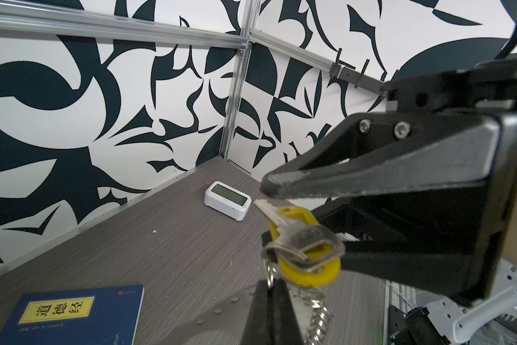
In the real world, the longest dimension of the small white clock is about fourteen centimetres.
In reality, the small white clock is eight centimetres wide.
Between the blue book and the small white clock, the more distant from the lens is the small white clock.
